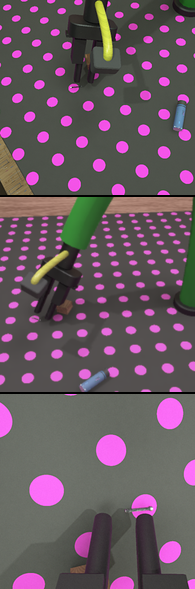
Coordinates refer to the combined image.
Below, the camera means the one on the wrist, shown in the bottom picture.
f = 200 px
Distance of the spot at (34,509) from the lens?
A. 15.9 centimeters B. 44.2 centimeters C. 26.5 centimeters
A
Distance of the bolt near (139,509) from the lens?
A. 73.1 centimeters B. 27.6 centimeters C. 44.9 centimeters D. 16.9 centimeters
D
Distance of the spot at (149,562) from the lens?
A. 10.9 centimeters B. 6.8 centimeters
A
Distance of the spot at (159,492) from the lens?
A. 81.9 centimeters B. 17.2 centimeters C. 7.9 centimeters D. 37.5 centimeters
B
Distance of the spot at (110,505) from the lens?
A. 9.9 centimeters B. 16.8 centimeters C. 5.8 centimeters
B
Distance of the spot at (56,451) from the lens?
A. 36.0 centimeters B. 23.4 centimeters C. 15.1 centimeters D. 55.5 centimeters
C
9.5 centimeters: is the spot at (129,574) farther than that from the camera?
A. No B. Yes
B
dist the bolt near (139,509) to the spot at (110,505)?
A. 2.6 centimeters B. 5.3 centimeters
A
